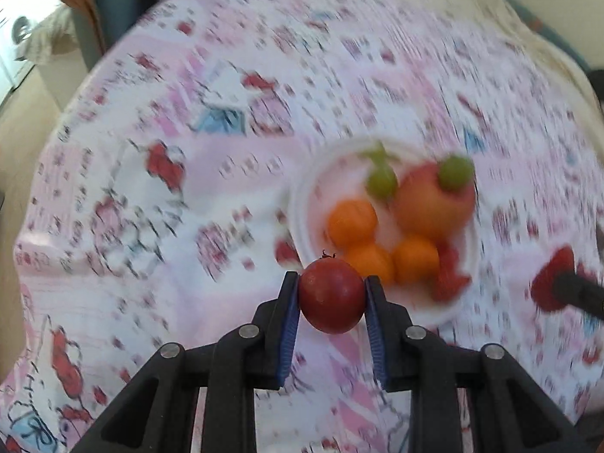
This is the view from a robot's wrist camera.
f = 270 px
To reach the small red tomato at column 330, row 287, the pink-and-white cartoon-print cloth at column 153, row 236 would have to move horizontally in the image, toward the right.
the depth move for the pink-and-white cartoon-print cloth at column 153, row 236 to reach the small red tomato at column 330, row 287, relative to the camera, is closer
